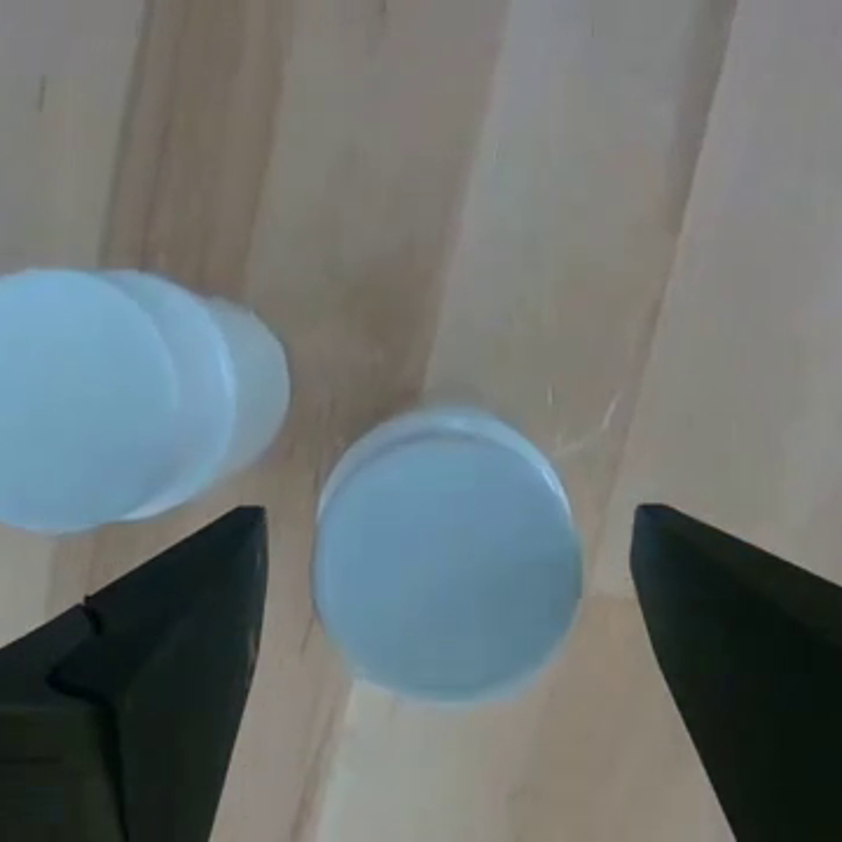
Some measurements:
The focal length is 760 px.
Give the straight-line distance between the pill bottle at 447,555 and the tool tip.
I'd put it at 0.010 metres.
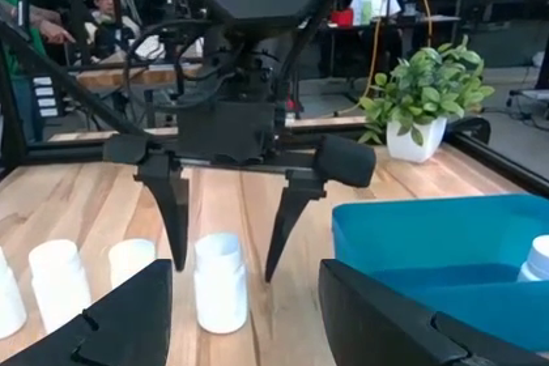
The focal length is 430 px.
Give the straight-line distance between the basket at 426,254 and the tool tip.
I'd put it at 0.342 metres.
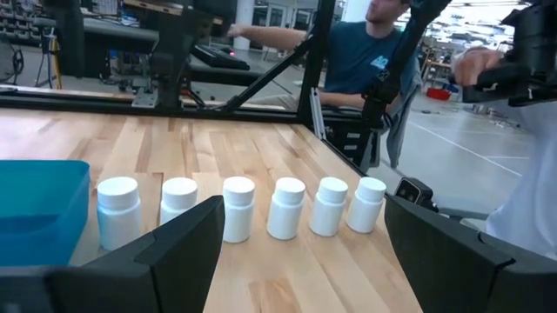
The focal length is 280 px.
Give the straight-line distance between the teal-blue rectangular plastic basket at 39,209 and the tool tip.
I'd put it at 0.362 metres.
